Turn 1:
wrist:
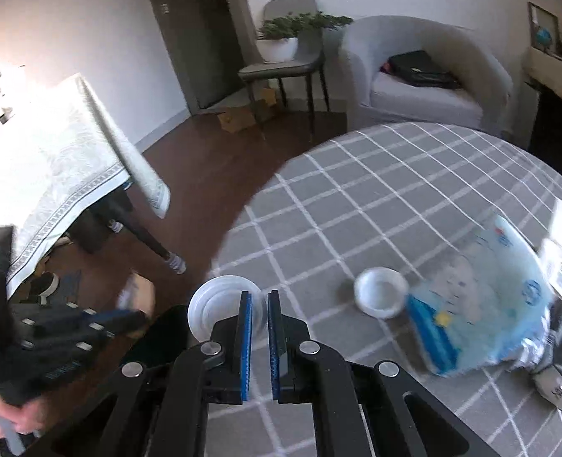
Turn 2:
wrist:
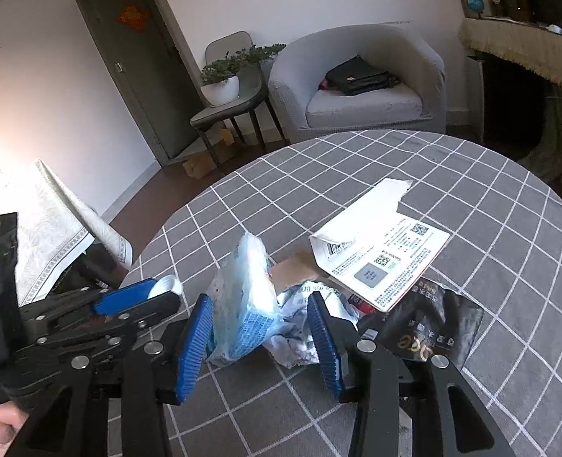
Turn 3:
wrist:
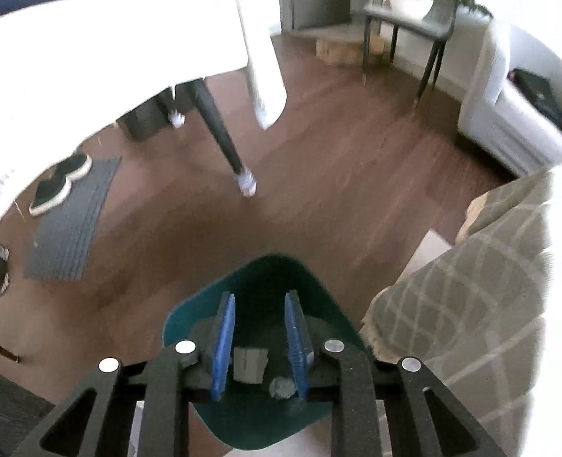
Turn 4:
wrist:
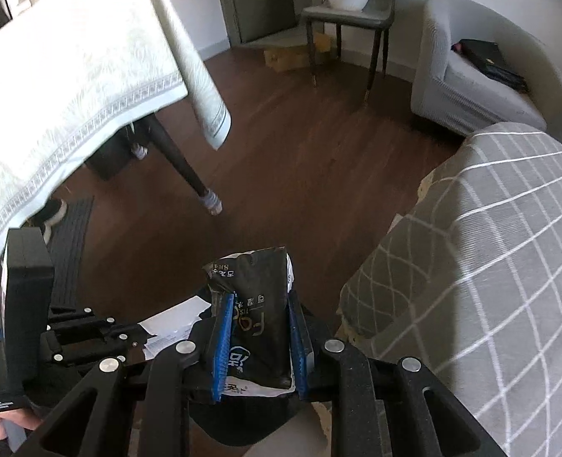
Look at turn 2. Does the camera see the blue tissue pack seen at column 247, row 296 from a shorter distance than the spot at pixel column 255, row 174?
Yes.
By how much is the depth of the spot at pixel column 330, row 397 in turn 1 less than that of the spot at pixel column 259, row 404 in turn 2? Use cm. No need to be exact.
7
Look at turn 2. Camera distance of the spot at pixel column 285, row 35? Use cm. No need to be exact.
121
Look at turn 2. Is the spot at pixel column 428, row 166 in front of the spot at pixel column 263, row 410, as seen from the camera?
No.
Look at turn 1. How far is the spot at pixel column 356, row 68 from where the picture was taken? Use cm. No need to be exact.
77
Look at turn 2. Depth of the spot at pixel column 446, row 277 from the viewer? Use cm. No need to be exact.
15
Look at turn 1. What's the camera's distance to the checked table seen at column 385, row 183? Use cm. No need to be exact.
22
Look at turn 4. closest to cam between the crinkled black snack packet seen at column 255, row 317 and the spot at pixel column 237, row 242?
crinkled black snack packet seen at column 255, row 317
